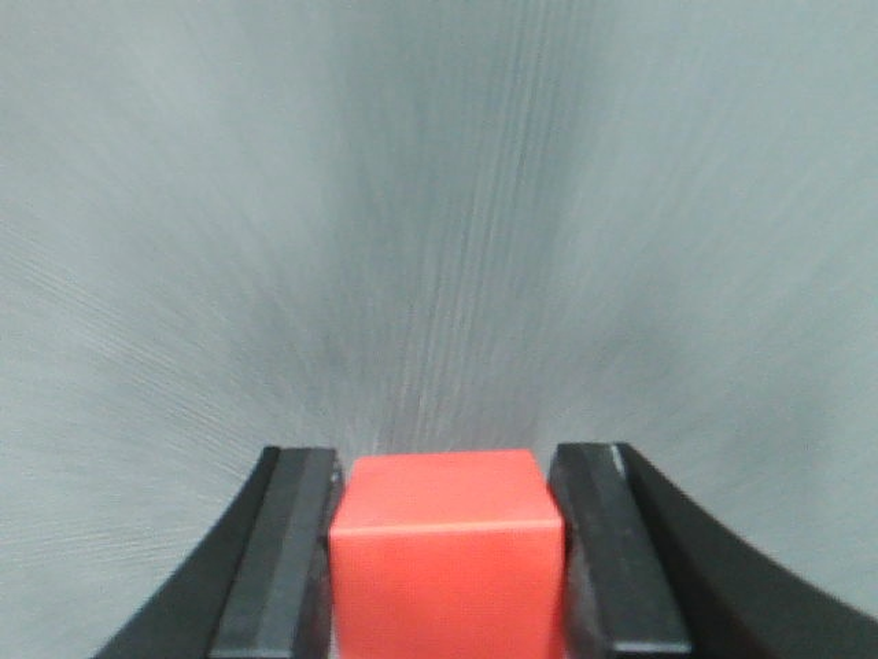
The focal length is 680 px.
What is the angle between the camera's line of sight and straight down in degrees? 5
